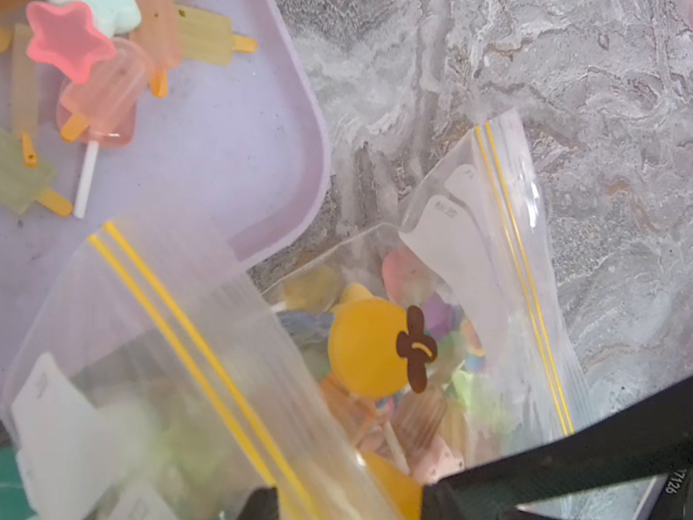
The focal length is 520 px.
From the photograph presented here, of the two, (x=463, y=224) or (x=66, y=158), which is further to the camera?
(x=463, y=224)

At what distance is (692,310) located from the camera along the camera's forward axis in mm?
359

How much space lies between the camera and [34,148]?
0.451ft

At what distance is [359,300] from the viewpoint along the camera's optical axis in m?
0.16

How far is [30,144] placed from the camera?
0.13 meters

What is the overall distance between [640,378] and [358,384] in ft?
0.76

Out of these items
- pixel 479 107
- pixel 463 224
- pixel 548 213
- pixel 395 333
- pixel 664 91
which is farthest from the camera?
pixel 664 91

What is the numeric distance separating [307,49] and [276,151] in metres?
0.04

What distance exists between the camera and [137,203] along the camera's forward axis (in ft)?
0.51

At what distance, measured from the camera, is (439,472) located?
7.52 inches

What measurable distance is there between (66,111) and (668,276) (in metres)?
0.36

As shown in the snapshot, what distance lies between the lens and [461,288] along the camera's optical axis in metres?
0.18

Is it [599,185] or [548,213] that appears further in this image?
[599,185]

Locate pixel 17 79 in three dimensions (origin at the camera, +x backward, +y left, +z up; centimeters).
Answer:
(-13.4, 8.6, 4.4)

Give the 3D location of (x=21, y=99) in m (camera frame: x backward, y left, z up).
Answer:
(-0.136, 0.086, 0.040)

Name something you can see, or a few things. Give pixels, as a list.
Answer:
- ziploc bag (227,402)

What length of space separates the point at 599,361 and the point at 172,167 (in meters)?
0.25

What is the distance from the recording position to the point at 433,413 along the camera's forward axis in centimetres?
20.0
